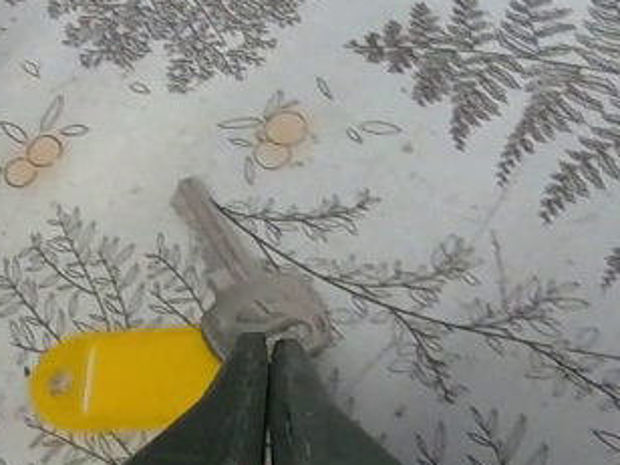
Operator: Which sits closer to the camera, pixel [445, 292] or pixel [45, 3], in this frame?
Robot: pixel [445, 292]
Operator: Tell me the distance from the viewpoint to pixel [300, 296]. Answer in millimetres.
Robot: 164
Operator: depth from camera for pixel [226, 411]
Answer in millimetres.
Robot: 102
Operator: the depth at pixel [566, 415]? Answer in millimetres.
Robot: 147
